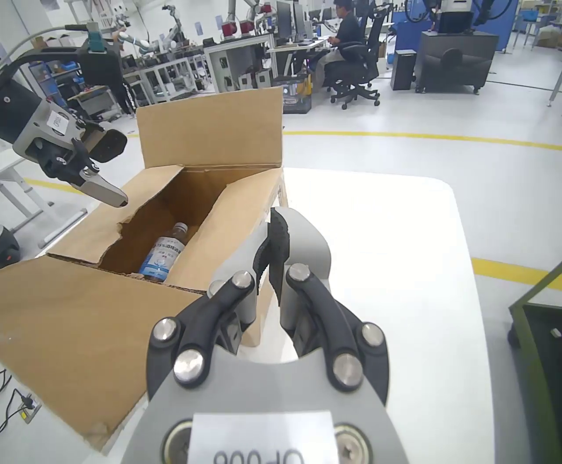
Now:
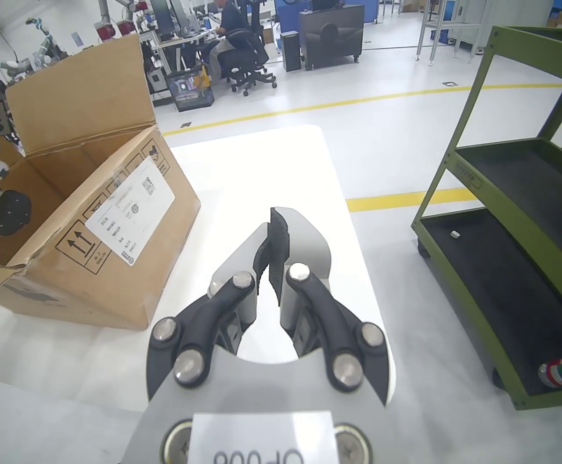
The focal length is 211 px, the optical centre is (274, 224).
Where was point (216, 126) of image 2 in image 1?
[308, 135]
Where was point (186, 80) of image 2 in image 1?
[290, 85]
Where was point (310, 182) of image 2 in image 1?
[437, 257]
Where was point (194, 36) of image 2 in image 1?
[308, 44]
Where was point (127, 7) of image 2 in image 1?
[253, 8]
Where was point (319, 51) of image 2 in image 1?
[436, 75]
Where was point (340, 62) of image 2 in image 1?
[456, 90]
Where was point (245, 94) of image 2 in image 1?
[343, 107]
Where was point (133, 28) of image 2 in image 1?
[252, 28]
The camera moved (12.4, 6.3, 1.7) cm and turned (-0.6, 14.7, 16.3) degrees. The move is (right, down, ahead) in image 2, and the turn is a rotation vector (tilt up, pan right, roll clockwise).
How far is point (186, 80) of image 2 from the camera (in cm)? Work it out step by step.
Match in image 1: (290, 85)
Lens distortion: small
Corrected for the turn = (290, 85) rotated by (0.6, -14.7, -16.3) degrees = (194, 85)
Parallax in x = 194 - 186 = 8 px, too small to triangulate
Depth ~ 244.8 cm
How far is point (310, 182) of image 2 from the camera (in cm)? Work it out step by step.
Match in image 1: (437, 257)
Lens distortion: too large to triangulate
Depth ~ 40.0 cm
